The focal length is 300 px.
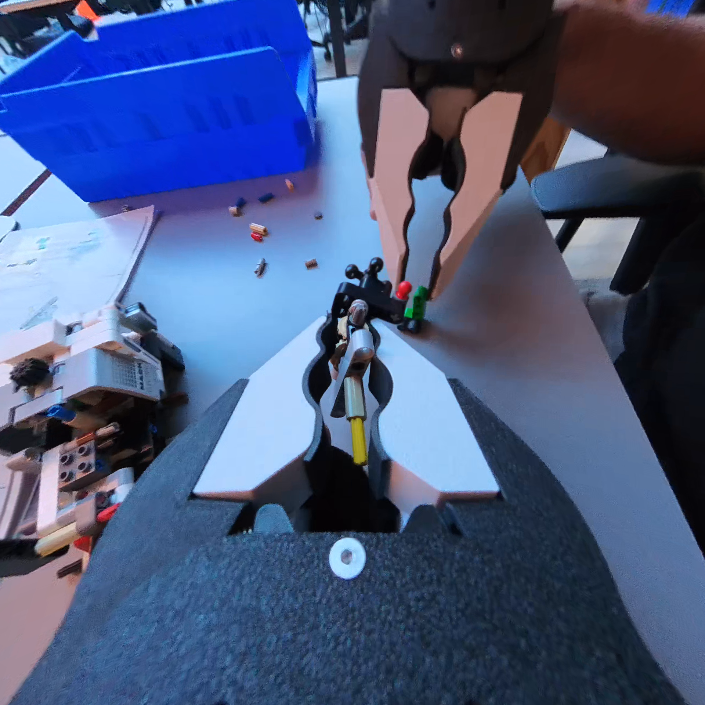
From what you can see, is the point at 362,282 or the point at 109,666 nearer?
the point at 109,666

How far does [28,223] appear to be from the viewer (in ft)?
1.132

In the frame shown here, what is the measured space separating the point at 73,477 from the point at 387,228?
19.3 cm

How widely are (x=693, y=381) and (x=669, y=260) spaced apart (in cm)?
14.7

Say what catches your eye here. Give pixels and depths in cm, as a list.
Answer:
- red pin (402,289): 12.7 cm
- blue bin (160,114): 27.4 cm
- open instruction booklet (72,252): 30.0 cm
- small axle assembly (356,366): 10.9 cm

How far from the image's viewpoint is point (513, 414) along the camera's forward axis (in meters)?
0.170

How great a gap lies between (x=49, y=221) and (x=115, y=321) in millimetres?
317

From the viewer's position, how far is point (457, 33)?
0.136 m

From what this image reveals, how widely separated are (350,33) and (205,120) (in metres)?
3.357

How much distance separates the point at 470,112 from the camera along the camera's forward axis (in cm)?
14.5

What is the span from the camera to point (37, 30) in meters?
2.154

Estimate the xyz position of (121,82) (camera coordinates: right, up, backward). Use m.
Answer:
(-0.195, 0.228, -0.250)

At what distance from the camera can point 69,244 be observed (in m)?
0.308

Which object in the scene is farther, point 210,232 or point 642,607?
point 210,232

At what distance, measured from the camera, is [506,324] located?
20.1cm

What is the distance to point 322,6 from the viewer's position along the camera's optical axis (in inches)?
95.94

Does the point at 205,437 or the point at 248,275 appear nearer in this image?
the point at 205,437

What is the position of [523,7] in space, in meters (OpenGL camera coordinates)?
(0.075, 0.151, -0.129)
